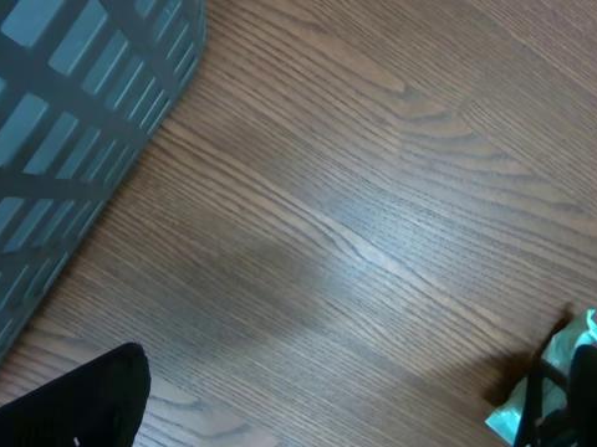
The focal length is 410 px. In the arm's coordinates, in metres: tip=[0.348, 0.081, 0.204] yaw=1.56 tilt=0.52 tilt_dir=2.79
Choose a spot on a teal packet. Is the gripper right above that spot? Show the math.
Teal packet: at (582, 333)
Going straight down, the gripper lands at: (299, 279)
Offset right in the picture ≈ 0.221 m
Offset up in the picture ≈ -0.044 m
Picture right, in the arm's axes = (cos(yaw), sin(yaw)) = (cos(1.56), sin(1.56)) = (0.011, 1.000)
Picture up, in the arm's axes = (-sin(yaw), cos(yaw)) = (-1.000, 0.011)
Move = offset right × picture right + offset up × picture up = 0.221 × (0.011, 1.000) + (-0.044) × (-1.000, 0.011) = (0.046, 0.221) m
Goal = tip + move = (0.348, 0.081) + (0.046, 0.221) = (0.394, 0.302) m
Length of the move = √(0.046² + 0.221²) = 0.226 m
Lined up (within 0.02 m)? 0.226 ≥ 0.02, so no
